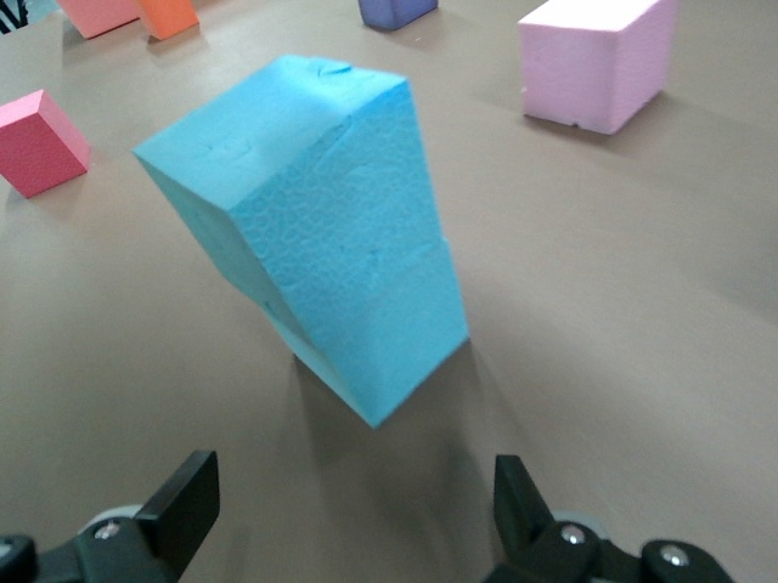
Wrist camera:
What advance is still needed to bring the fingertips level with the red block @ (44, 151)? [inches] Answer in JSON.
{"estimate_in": 10}
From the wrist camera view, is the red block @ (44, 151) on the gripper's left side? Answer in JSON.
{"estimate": true}
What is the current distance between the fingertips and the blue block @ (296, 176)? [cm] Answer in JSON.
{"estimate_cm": 10}
